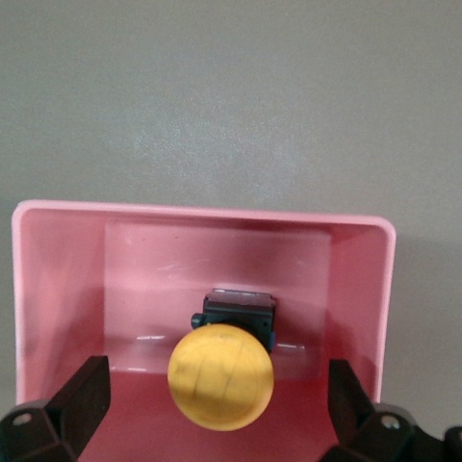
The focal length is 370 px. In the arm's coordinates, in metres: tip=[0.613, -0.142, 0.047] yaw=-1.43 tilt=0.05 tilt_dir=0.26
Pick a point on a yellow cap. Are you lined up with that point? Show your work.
Yellow cap: at (219, 370)
Spot straight below the gripper: (222, 368)
Gap right in the picture ≈ 0.001 m
Gap up in the picture ≈ 0.014 m
Picture right, in the arm's axes = (cos(yaw), sin(yaw)) = (cos(-1.43), sin(-1.43)) = (0.140, -0.990)
Picture up, in the arm's axes = (-sin(yaw), cos(yaw)) = (0.990, 0.140)
Move = gap right * picture right + gap up * picture up = 0.001 * (0.140, -0.990) + 0.014 * (0.990, 0.140) = (0.014, 0.001) m
New position = tip + move = (0.613, -0.142) + (0.014, 0.001) = (0.627, -0.141) m
Distance to move = sqrt(0.014^2 + 0.001^2) = 0.014 m
Lined up (within 0.02 m)? 0.014 < 0.02, so yes
